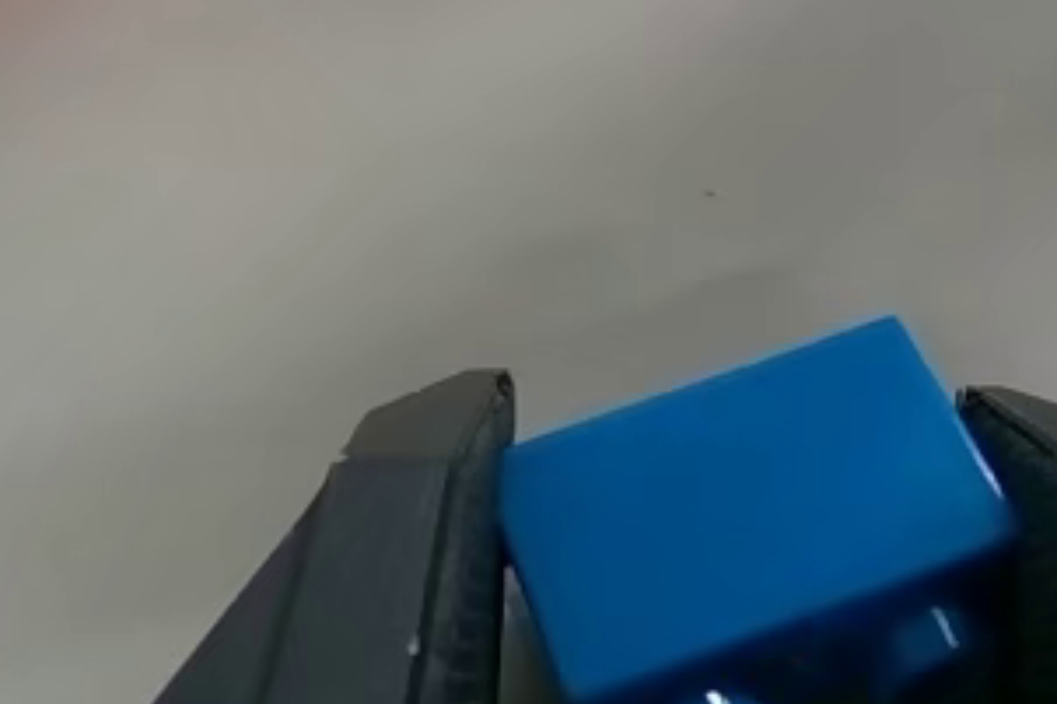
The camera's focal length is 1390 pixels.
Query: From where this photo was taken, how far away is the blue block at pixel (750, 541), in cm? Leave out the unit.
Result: 8.9
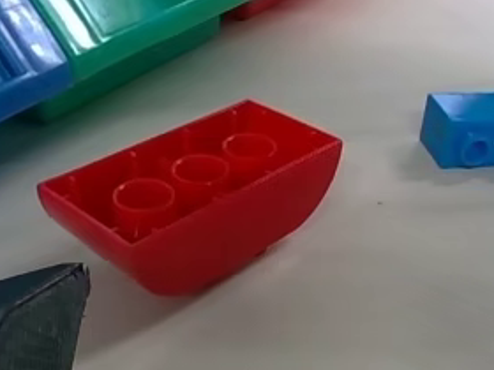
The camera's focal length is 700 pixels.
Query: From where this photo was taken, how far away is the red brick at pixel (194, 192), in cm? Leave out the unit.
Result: 15.4
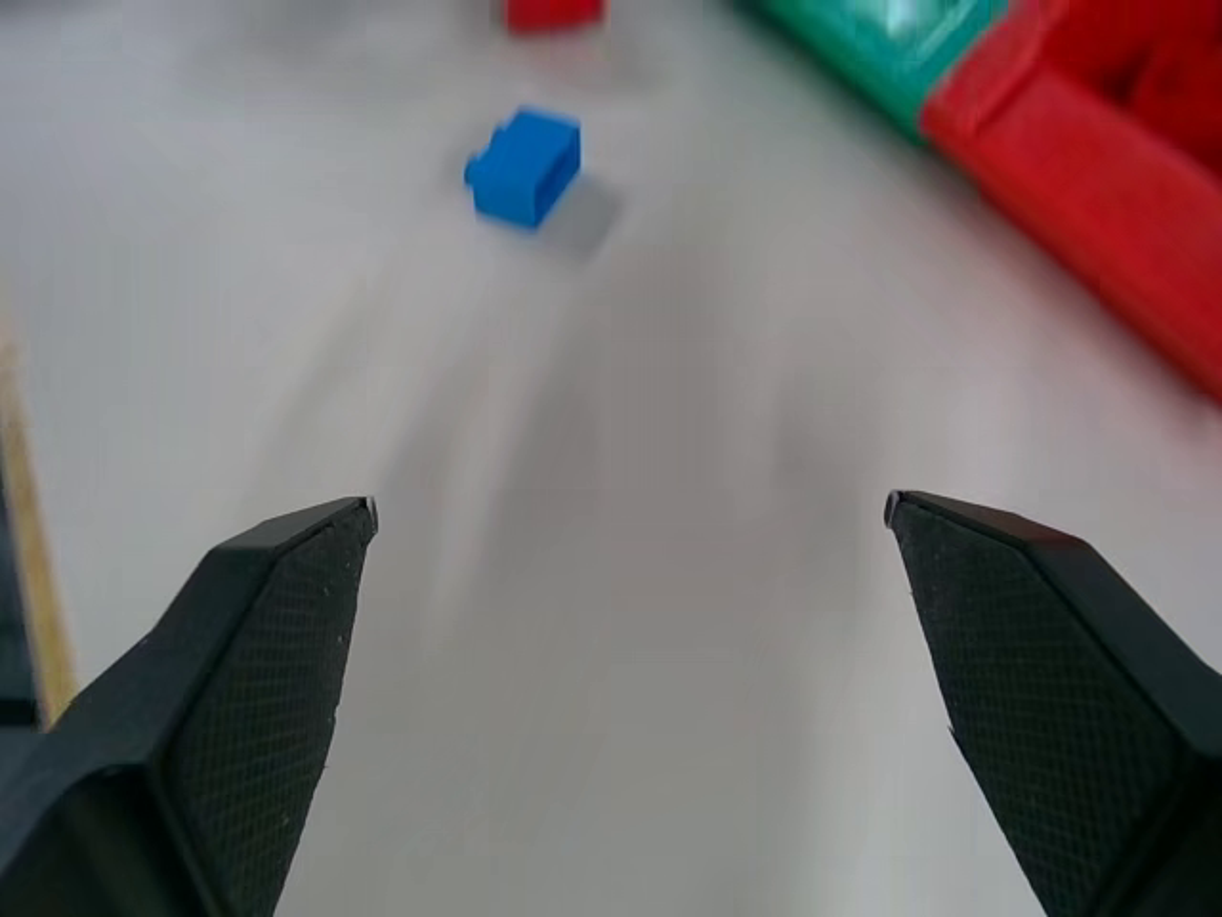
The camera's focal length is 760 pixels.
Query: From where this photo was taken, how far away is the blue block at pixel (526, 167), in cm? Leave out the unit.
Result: 19.8
